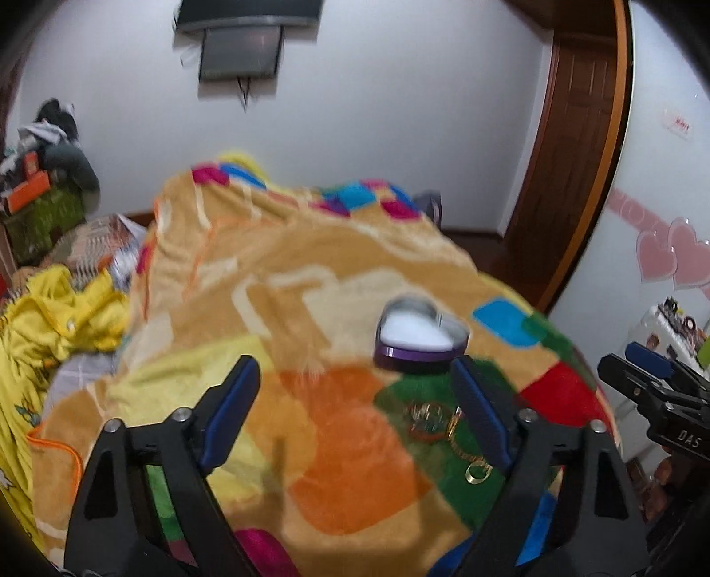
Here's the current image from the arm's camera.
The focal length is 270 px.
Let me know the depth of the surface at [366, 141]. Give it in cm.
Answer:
141.3 cm
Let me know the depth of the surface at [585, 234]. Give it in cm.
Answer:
86.4 cm
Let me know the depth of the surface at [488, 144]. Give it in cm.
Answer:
161.9 cm
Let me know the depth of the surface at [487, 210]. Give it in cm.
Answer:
200.3 cm
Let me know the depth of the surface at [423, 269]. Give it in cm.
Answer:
42.3 cm
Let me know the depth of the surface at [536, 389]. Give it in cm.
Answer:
24.0 cm
